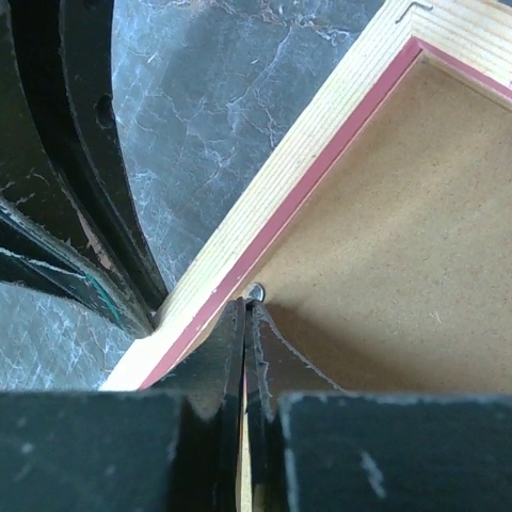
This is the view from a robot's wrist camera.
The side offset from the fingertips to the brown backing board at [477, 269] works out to 5.8 centimetres to the right.
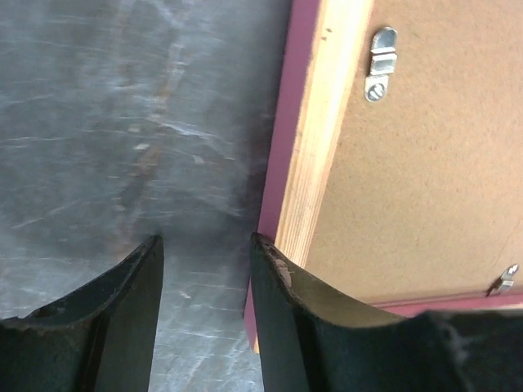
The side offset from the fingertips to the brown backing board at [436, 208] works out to 10.4 centimetres to the right.
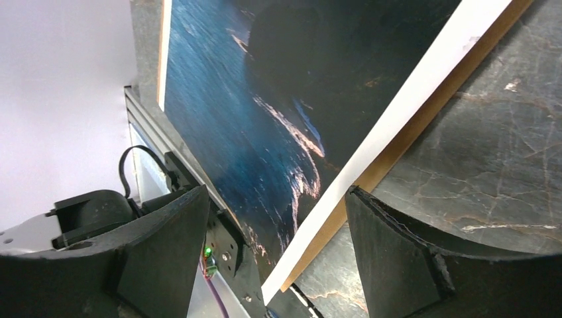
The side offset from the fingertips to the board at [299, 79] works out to 1.4 centimetres to the right.
